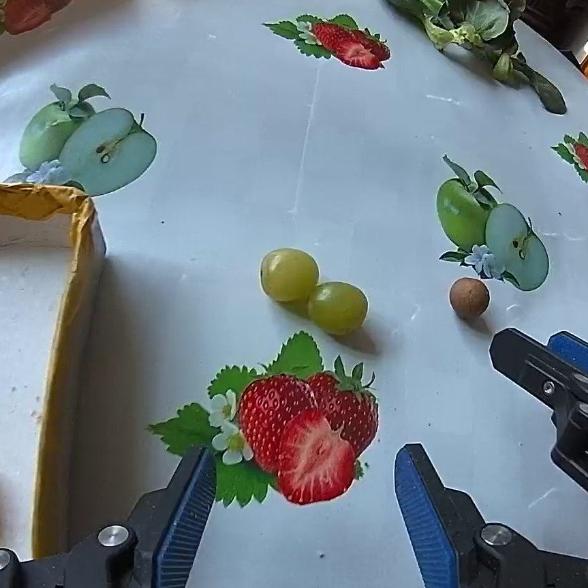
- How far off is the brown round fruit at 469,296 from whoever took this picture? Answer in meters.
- 0.201 meters
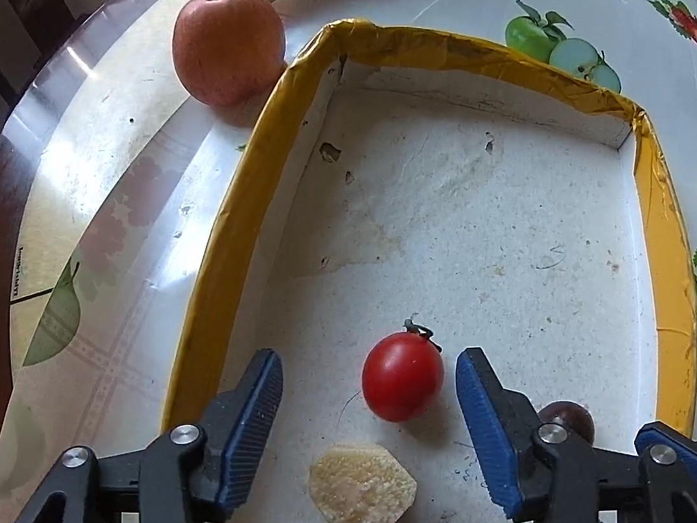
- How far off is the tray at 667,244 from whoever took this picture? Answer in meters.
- 0.150 meters
